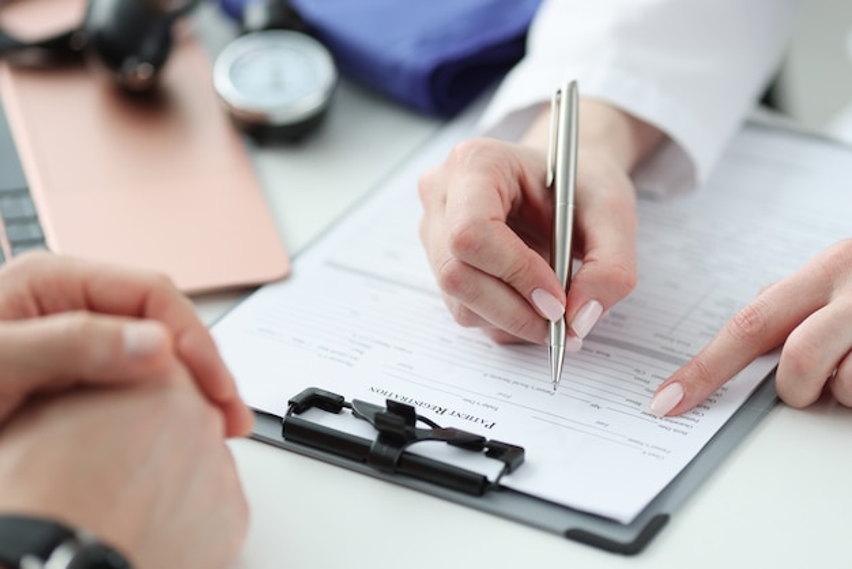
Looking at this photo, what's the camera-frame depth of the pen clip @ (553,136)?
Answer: around 70.3 cm
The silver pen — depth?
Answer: around 69.3 cm
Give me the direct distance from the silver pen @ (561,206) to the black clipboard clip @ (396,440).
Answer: around 12.4 cm
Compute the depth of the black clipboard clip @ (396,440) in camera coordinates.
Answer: around 64.1 cm
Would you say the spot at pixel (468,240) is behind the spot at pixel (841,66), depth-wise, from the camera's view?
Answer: nope
